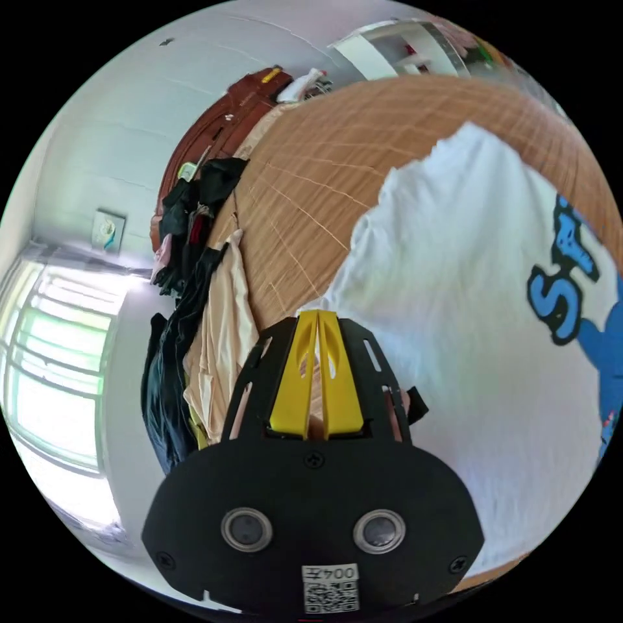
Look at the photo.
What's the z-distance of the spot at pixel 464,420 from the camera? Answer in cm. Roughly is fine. Somewhere near 14 centimeters.
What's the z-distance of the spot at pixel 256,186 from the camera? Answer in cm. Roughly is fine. Somewhere near 85 centimeters.
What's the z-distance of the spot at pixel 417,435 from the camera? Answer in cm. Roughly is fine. Somewhere near 17 centimeters.
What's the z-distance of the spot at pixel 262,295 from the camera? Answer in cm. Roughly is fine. Somewhere near 48 centimeters.
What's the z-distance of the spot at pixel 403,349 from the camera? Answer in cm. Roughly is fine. Somewhere near 21 centimeters.
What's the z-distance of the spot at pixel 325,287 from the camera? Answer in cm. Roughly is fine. Somewhere near 33 centimeters.
